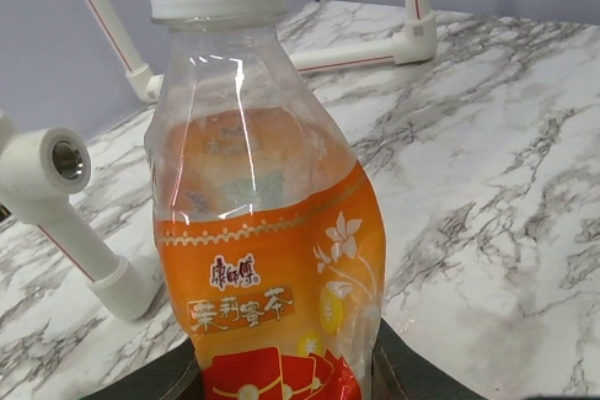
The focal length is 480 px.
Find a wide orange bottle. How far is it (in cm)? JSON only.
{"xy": [272, 239], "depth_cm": 10.1}
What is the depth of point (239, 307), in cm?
9.9
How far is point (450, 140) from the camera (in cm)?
43.3
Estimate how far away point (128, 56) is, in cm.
62.4
